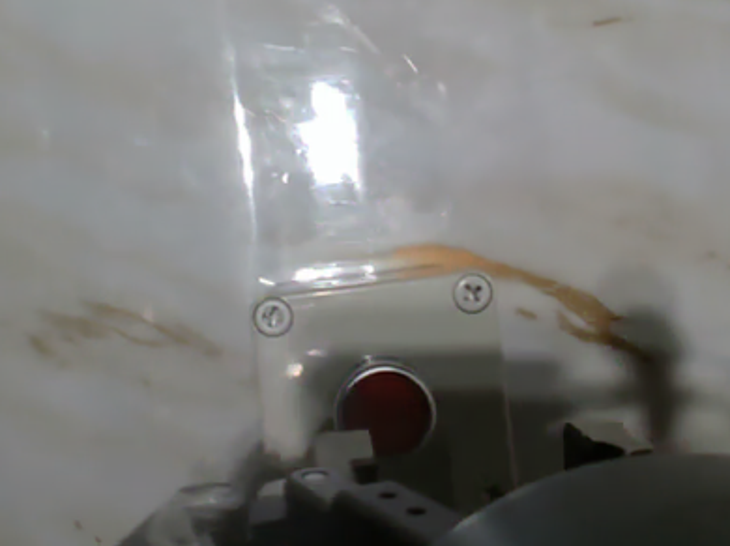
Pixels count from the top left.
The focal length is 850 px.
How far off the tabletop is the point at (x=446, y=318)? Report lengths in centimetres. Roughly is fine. Its height is 8 cm.
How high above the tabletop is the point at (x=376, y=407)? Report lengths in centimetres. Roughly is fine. Its height is 9 cm.
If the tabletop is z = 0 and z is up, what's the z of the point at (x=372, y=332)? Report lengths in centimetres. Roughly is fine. Its height is 8 cm.
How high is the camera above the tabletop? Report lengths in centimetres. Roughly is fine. It's 33 cm up.
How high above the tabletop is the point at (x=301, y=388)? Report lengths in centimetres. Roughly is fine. Its height is 8 cm.
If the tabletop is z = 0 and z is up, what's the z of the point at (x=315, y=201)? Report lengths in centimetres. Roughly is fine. It's 0 cm up.
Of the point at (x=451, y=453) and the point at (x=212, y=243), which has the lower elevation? It's the point at (x=212, y=243).
